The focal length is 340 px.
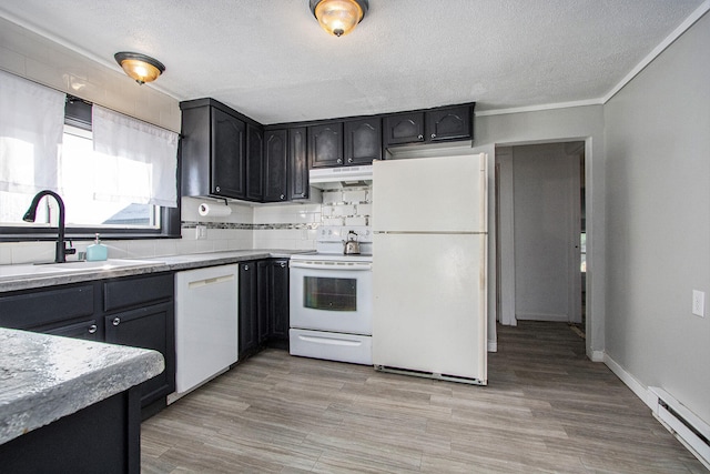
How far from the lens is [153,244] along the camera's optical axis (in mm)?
2674

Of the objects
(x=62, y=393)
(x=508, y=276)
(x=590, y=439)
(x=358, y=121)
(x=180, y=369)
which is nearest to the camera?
(x=62, y=393)

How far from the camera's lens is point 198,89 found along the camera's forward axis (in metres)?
2.67

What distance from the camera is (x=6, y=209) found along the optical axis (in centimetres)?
191

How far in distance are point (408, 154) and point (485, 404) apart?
232cm

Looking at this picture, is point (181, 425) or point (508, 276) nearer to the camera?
point (181, 425)

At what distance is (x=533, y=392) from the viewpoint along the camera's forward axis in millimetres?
2395

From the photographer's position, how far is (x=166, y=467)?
1.64 metres

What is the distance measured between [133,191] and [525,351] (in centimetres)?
360

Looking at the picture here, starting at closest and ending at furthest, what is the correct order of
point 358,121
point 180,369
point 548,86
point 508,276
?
point 180,369 < point 548,86 < point 358,121 < point 508,276

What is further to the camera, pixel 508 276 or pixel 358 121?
pixel 508 276

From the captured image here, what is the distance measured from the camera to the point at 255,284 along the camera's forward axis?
302 cm

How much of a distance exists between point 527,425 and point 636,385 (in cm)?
101

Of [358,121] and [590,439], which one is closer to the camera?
[590,439]

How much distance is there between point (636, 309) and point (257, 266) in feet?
9.59

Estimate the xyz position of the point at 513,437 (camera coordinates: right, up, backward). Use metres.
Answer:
(0.86, -1.10, -1.87)

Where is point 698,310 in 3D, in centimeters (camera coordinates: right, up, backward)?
(179, -38, -178)

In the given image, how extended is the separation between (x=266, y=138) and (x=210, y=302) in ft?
6.11

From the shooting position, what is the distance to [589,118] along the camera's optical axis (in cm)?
295

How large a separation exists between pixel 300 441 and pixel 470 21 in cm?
243

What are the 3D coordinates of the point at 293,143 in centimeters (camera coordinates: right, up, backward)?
(-63, 95, -347)

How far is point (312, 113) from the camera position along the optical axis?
3227 millimetres

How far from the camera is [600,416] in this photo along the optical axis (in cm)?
208
